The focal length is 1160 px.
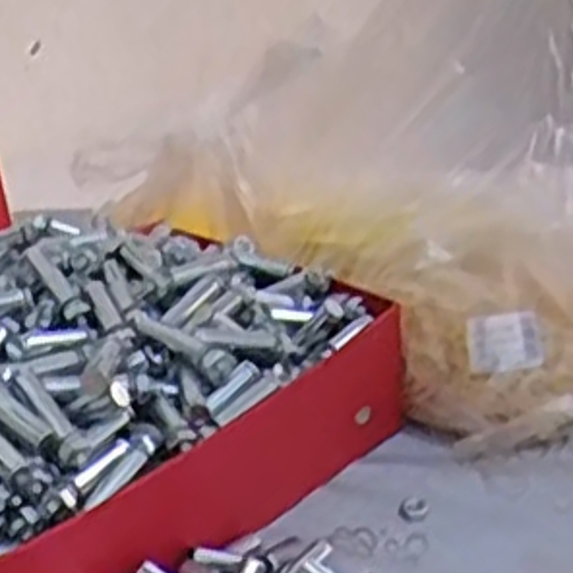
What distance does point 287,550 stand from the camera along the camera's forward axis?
54.4cm

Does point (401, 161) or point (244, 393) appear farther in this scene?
point (401, 161)

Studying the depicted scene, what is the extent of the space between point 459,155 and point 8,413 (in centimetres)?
31.5

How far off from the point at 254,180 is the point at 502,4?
18.2 centimetres

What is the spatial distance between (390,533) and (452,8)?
29.2 cm

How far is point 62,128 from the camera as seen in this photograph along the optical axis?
3.388ft

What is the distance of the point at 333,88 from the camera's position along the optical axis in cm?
69.7

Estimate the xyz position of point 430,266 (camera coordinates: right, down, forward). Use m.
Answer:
(0.077, -0.011, 0.622)

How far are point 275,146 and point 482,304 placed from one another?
177 millimetres

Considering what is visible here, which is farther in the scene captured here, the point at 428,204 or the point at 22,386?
the point at 428,204

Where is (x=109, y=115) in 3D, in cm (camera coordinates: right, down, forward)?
(-16.1, -15.5, 106.8)

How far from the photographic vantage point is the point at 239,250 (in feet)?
2.198

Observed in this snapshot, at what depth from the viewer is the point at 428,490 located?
1.944 feet

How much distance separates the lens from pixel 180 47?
1142 mm

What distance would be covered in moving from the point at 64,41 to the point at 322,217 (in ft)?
1.392

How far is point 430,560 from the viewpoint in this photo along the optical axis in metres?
0.548

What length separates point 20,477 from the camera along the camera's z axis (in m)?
0.466

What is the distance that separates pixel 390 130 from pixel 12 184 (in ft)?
1.437

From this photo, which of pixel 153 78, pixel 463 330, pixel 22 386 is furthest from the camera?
pixel 153 78

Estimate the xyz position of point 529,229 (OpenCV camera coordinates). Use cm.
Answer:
(13.0, -3.0, 62.8)

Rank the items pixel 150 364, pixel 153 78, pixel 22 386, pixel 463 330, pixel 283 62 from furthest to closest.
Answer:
1. pixel 153 78
2. pixel 283 62
3. pixel 463 330
4. pixel 150 364
5. pixel 22 386

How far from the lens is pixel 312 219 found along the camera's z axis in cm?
69.2

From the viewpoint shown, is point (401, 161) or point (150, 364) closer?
point (150, 364)
